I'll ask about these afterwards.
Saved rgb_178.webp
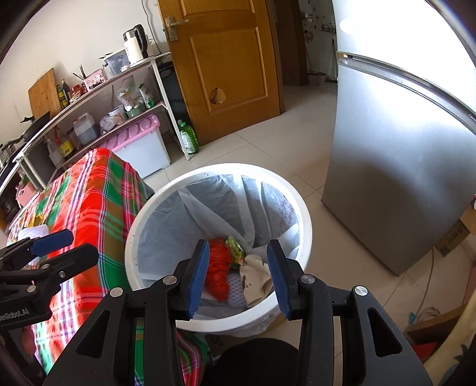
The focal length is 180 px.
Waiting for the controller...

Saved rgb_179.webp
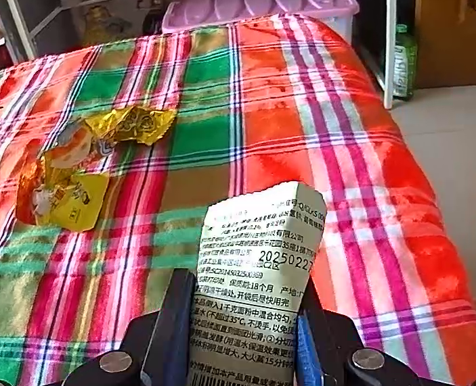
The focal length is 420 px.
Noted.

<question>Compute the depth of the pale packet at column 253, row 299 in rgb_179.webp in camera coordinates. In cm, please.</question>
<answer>10.0 centimeters.</answer>
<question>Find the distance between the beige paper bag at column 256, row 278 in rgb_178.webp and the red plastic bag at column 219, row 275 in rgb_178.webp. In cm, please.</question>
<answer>6.7 centimeters.</answer>
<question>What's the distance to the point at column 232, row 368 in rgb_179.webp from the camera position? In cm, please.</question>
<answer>9.6 centimeters.</answer>
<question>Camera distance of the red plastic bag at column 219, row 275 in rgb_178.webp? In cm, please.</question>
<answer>31.2 centimeters.</answer>
